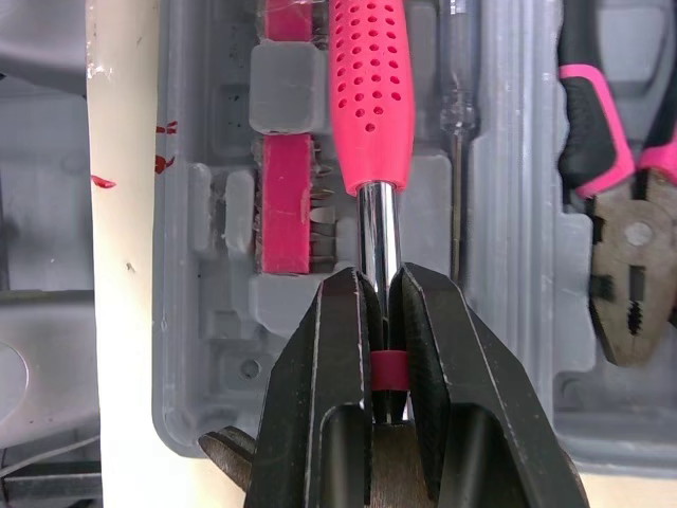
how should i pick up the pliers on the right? Grip them by the pink and black handles and keep clear of the jaws.
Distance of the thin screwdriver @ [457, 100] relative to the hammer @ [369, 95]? Around 4.1 centimetres.
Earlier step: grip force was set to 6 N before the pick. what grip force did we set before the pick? The grip force was set to 6 N.
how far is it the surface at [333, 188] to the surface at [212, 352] Around 7.1 centimetres.
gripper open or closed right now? The gripper is closed on the shaft of the pink-handled tool.
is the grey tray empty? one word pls No
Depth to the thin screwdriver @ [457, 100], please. Around 13.0 centimetres.
